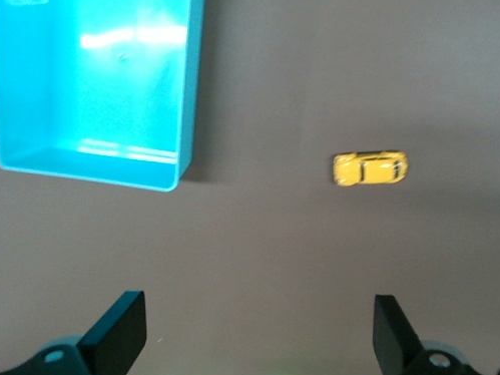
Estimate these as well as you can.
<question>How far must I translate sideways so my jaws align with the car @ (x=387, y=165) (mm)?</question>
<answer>right: 158</answer>
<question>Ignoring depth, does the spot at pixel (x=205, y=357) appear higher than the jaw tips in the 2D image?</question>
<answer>no</answer>
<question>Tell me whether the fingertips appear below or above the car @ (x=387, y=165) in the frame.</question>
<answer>below</answer>
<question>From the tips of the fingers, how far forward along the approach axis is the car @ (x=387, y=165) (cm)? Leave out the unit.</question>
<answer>40.3</answer>
